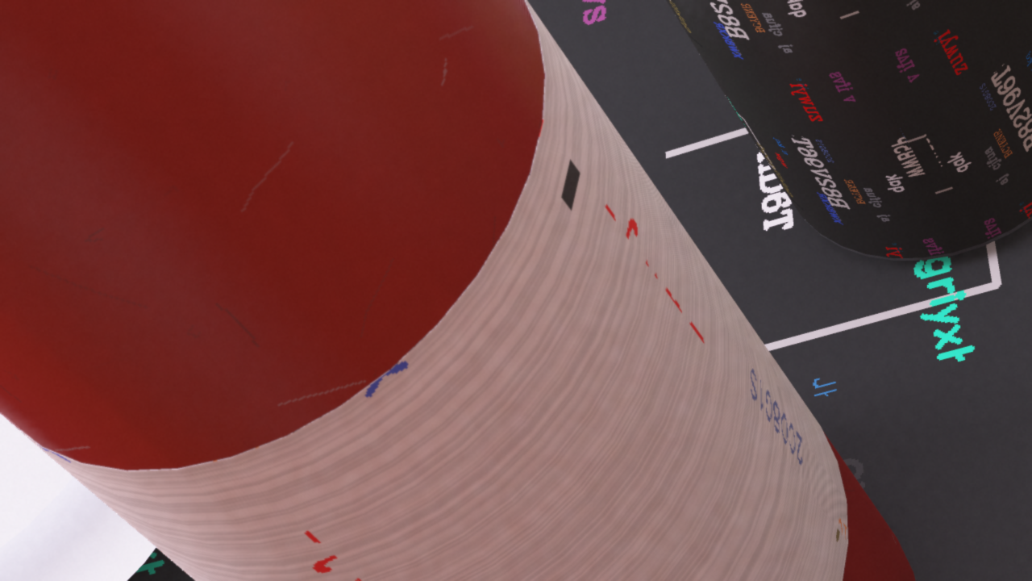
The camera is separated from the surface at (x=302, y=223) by 28 cm.
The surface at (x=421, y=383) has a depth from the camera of 30 cm.
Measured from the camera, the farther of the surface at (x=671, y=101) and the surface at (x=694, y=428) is the surface at (x=671, y=101).
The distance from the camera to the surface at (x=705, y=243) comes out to 49 cm.
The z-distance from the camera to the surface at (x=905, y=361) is 45 cm.
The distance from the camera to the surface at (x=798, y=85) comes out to 42 cm.
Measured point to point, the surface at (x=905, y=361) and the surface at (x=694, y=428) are 12 cm apart.
